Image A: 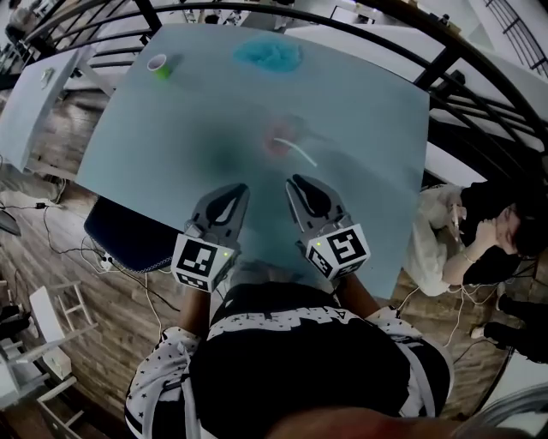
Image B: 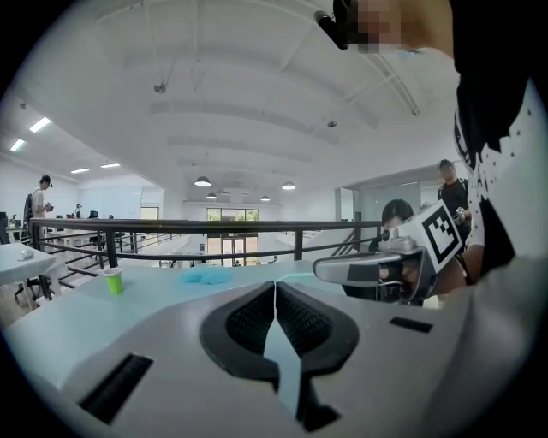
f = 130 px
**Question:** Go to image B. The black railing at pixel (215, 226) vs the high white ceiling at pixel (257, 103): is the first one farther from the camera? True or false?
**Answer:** false

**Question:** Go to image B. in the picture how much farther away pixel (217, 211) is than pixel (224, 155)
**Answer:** 6.7 feet

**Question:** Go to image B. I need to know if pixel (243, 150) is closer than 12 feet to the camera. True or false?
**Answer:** false

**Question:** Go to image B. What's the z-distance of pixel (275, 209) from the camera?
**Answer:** 25.0 feet

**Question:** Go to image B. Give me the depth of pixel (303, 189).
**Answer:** 21.8 feet

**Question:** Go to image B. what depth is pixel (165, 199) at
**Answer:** 14.6 feet

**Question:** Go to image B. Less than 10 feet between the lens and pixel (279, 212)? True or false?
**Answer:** false

